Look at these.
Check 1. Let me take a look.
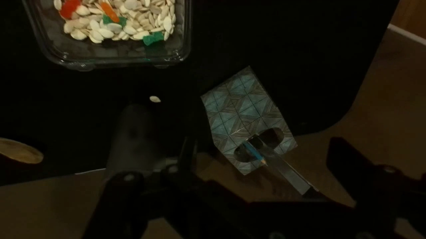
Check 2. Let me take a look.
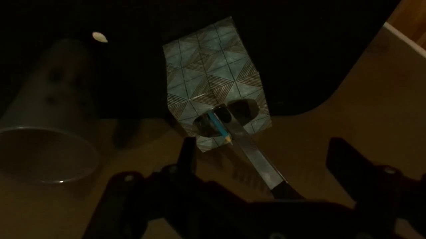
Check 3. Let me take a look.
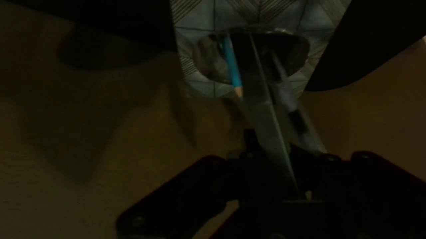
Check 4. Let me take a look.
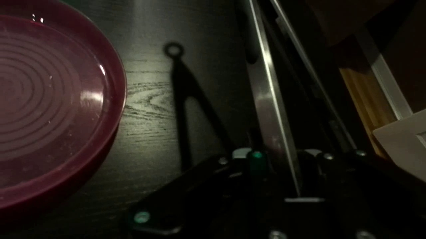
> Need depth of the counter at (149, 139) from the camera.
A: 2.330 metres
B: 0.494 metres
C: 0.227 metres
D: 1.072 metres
C: 0.227 metres
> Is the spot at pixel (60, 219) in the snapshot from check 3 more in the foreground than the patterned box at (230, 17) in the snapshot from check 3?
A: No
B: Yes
A: No
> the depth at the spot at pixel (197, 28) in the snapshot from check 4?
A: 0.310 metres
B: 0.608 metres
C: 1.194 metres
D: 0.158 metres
A: 0.310 metres
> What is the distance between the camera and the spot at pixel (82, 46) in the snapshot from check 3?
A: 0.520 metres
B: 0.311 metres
B: 0.311 metres
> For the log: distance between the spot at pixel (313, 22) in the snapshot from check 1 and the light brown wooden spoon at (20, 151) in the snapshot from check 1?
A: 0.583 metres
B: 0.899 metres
A: 0.583 metres
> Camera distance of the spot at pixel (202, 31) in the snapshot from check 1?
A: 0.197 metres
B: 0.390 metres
B: 0.390 metres
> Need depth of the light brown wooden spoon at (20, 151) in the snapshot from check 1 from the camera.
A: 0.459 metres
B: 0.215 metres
A: 0.459 metres
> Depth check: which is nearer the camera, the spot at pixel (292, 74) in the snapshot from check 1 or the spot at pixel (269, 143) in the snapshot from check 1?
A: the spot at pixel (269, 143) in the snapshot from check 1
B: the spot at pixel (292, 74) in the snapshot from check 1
A: the spot at pixel (269, 143) in the snapshot from check 1
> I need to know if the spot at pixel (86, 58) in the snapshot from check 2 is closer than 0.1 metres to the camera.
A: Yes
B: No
B: No
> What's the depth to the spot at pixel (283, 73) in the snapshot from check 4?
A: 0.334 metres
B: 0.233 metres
A: 0.334 metres
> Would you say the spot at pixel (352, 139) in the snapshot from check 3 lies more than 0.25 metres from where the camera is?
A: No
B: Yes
B: Yes
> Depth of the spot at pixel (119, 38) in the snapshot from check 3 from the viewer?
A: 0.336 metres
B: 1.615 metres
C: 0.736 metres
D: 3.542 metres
A: 0.336 metres
